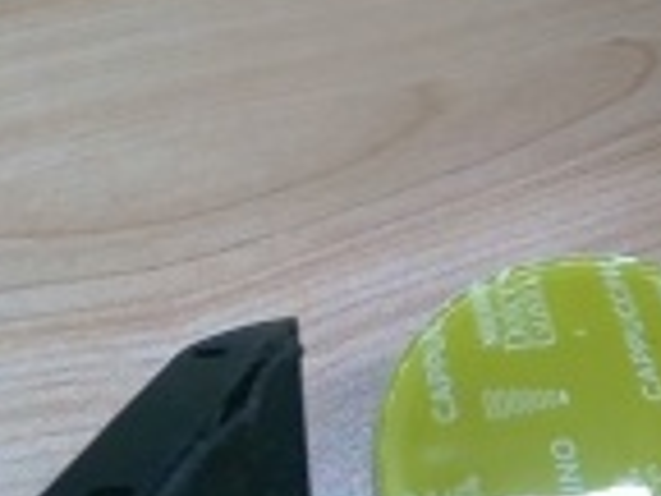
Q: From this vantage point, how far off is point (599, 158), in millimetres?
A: 167 millimetres, roughly.
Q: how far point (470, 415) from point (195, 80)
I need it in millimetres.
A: Roughly 110 millimetres.
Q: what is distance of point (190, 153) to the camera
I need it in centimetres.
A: Maybe 17.2 centimetres.
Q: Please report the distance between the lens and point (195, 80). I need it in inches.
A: I'd estimate 7.2 inches.
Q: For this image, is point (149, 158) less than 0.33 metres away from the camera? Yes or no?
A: yes
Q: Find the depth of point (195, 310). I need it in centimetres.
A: 15.4 centimetres, roughly.
